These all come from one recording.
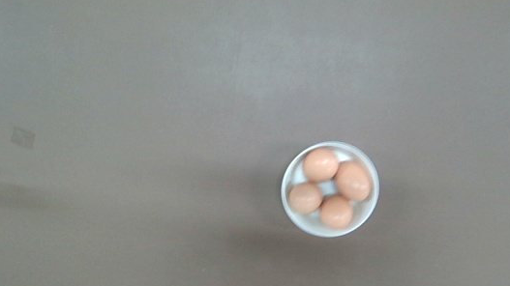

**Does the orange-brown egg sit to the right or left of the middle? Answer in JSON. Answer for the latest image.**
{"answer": "right"}

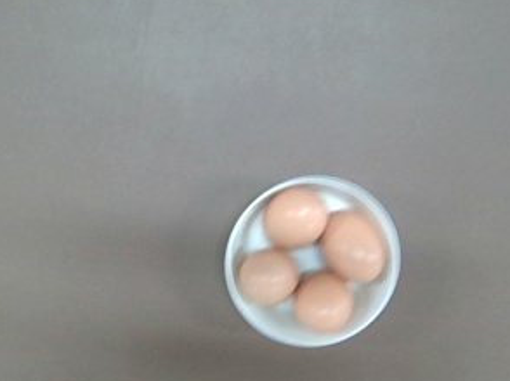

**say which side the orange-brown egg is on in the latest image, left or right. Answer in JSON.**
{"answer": "right"}

